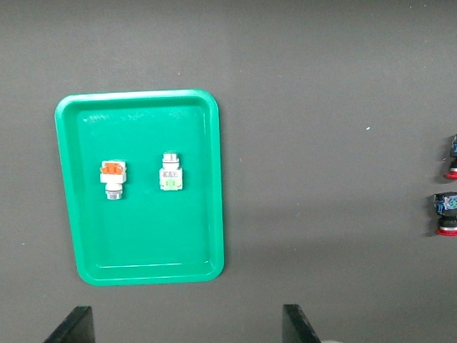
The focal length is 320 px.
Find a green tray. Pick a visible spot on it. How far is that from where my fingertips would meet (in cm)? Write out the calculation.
Where the fingertips would meet: pixel (189, 326), depth ~ 16.4 cm
Green tray: pixel (152, 236), depth ~ 59.7 cm
Ahead = object depth - fingertip depth = 59.7 - 16.4 = 43.3 cm
Right of the fingertips ~ -9.5 cm
Down from the fingertips ~ -0.3 cm
Total distance = sqrt(ahead**2 + right**2 + down**2) = sqrt(43.3**2 + (-9.5)**2 + (-0.3)**2) = 44.3 cm
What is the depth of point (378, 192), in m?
0.587
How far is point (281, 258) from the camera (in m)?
0.613
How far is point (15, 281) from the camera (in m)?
0.616
